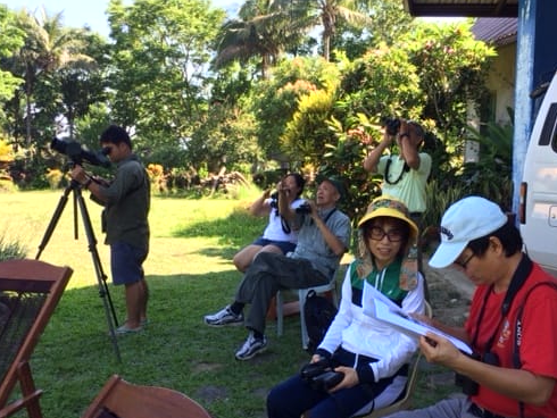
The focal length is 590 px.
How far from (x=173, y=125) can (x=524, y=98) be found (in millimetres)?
30462

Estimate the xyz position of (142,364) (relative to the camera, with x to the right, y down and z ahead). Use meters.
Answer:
(-0.99, 1.14, 4.41)

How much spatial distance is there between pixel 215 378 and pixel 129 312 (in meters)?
1.40

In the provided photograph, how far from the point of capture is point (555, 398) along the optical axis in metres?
1.78

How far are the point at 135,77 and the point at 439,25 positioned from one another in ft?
91.1

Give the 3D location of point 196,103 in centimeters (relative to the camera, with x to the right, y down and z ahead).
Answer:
(-483, -618, 3493)

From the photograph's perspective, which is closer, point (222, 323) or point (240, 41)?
point (222, 323)

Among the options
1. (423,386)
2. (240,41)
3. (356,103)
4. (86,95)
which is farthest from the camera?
(86,95)

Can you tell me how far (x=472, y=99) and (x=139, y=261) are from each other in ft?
22.8

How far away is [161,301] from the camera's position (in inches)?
245

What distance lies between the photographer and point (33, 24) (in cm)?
3411

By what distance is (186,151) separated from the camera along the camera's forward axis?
2475 cm

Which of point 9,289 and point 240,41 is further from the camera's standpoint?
point 240,41

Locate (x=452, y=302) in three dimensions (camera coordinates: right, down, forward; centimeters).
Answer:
(170, 91, 575)

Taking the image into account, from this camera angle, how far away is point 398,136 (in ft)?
17.1

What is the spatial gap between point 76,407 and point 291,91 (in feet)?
48.2

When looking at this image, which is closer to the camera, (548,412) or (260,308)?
(548,412)

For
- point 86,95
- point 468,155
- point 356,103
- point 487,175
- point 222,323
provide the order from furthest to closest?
point 86,95
point 468,155
point 356,103
point 487,175
point 222,323

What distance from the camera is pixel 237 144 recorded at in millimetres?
24156

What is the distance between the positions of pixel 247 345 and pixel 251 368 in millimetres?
183

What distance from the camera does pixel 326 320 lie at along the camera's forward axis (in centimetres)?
336

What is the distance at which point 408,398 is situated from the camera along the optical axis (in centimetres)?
261

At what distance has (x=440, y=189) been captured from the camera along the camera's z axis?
860 cm
